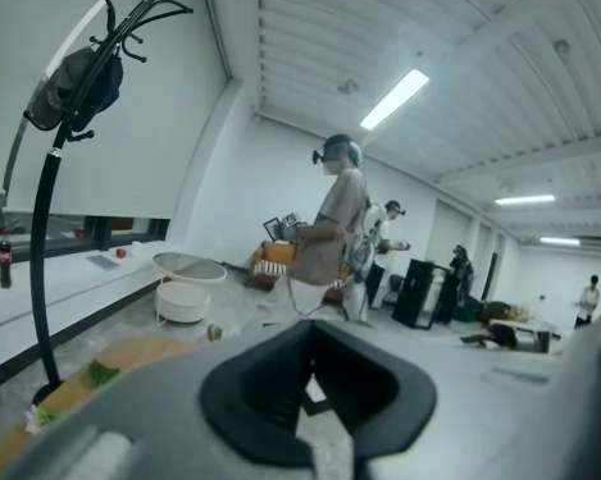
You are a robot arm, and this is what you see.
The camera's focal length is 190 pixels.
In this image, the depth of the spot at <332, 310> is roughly 109.5 inches.
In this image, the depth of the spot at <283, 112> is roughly 122.3 inches.
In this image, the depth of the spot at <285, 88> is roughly 99.5 inches.
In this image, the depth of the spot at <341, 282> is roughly 120.1 inches.
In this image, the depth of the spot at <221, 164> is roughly 100.6 inches.
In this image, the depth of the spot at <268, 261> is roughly 117.1 inches.
